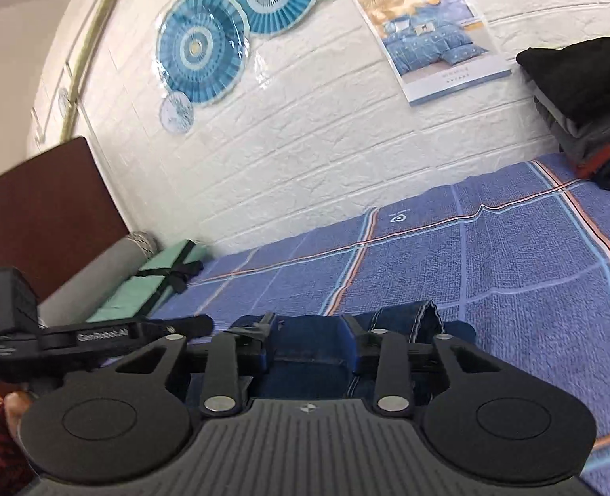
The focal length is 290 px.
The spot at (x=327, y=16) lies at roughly 394 mm from the camera.
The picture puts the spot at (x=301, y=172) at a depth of 586 mm.
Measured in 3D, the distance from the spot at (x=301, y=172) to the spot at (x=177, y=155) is 358 mm.
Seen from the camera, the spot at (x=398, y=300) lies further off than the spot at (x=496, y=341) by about 120 mm.
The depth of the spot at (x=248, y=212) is 702 mm.
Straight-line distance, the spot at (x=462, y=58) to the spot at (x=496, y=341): 415 mm.
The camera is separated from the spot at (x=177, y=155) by 698 mm.
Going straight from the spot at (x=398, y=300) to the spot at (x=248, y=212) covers 490 mm.
